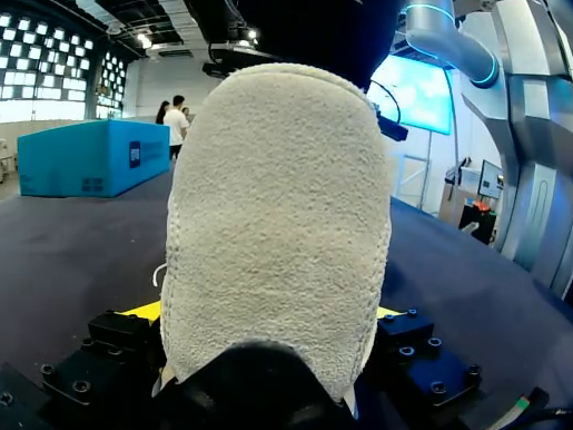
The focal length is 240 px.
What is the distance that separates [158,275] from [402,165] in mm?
3506

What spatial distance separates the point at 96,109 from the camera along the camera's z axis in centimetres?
414.1

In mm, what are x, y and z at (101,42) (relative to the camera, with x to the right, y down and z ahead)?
(-4626, -4517, 3379)

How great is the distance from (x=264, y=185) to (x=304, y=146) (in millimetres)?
13

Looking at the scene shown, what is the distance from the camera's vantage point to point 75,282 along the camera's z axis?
0.12 metres

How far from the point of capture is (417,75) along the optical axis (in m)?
1.62

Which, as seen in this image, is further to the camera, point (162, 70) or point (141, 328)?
point (162, 70)

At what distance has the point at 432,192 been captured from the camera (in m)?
3.07

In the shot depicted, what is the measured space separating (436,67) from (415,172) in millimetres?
1767

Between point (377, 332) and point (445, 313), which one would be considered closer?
point (377, 332)

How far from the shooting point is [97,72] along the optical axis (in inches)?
145.42

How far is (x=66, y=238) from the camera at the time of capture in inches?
6.89

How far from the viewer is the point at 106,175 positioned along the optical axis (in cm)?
31.1

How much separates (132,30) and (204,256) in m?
6.88

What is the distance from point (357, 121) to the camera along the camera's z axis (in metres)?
0.06

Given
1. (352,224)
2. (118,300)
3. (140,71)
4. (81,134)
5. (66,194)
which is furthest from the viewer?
(140,71)

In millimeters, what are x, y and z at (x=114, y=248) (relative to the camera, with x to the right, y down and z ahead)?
(-167, 34, 184)

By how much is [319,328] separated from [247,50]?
13.9 centimetres

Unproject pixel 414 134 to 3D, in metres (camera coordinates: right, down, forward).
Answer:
(1.891, -1.150, 2.928)

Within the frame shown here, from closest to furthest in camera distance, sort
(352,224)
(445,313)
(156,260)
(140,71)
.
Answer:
(352,224)
(445,313)
(156,260)
(140,71)

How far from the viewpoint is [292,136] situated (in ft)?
0.18

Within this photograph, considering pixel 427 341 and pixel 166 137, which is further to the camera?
pixel 166 137

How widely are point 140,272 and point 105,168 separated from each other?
270 millimetres
